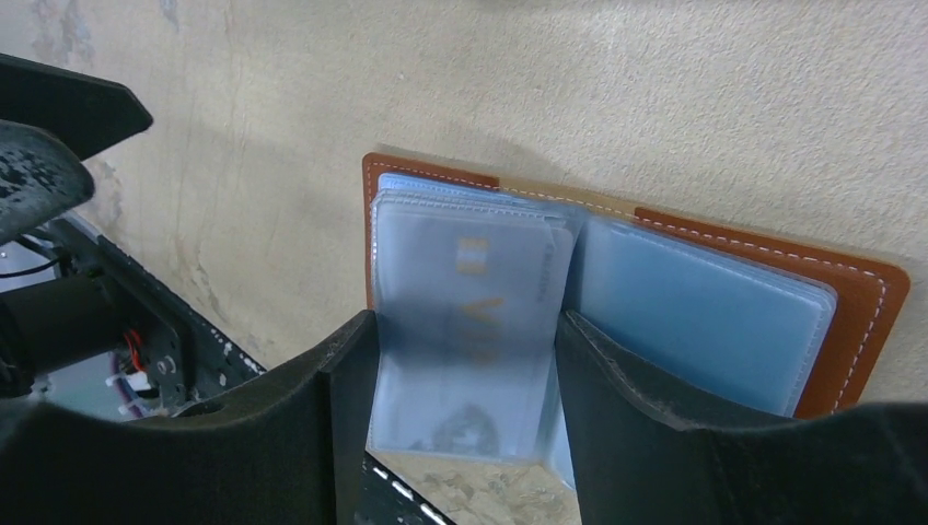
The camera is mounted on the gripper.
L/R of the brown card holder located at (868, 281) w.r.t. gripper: Right
